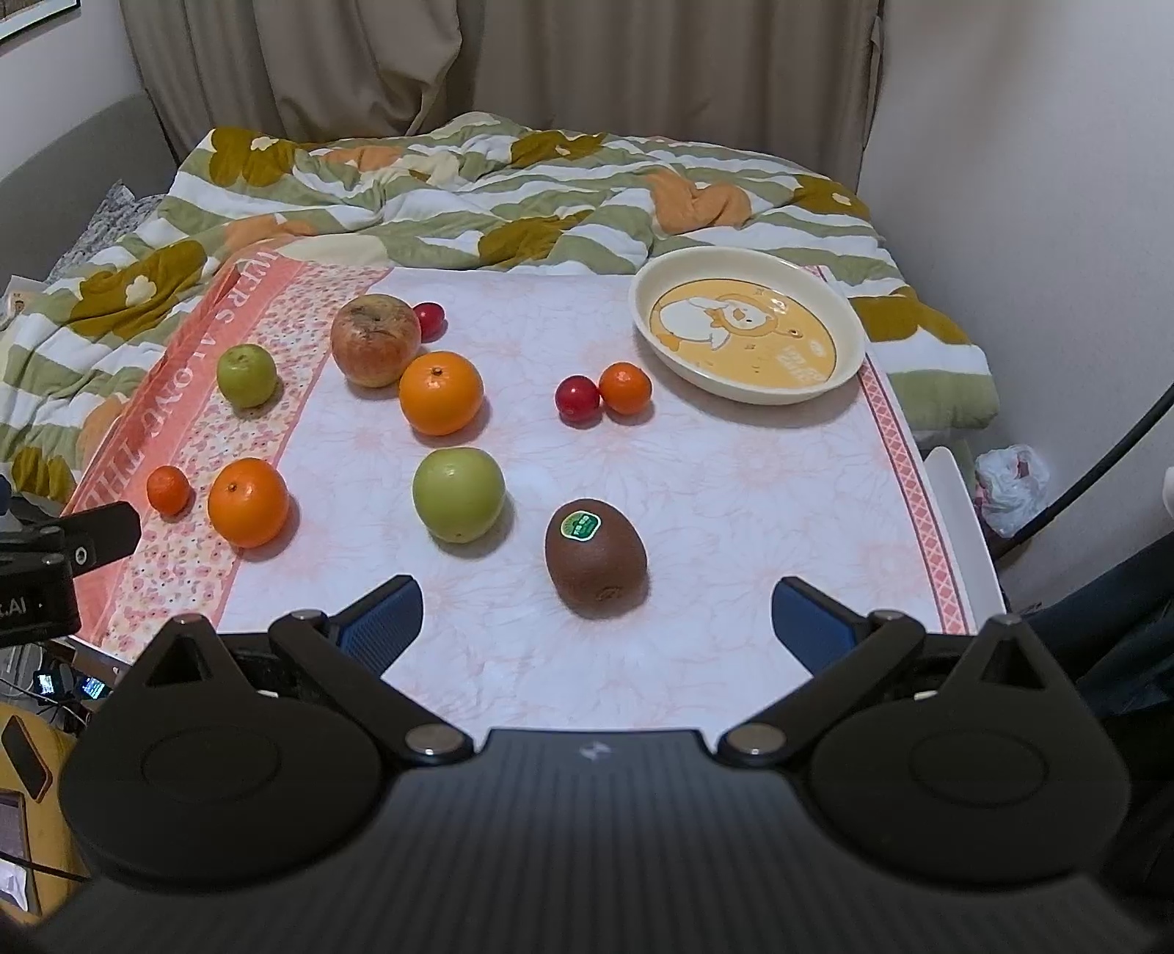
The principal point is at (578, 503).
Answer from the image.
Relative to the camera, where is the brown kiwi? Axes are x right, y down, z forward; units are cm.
(0.3, 5.4, 27.7)

